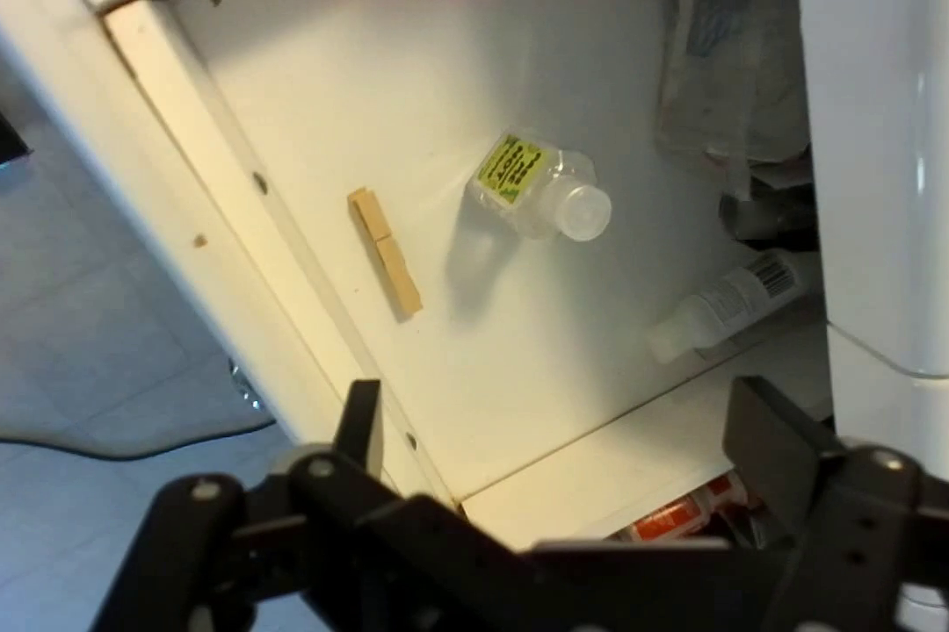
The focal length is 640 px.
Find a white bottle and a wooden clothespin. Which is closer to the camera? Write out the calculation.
White bottle: pixel (736, 302), depth ≈ 40.1 cm
Wooden clothespin: pixel (385, 251), depth ≈ 34.2 cm
Comparison: 34.2 < 40.1
Closer: wooden clothespin
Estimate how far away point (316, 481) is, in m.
0.111
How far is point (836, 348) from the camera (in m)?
0.290
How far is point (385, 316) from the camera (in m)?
0.365
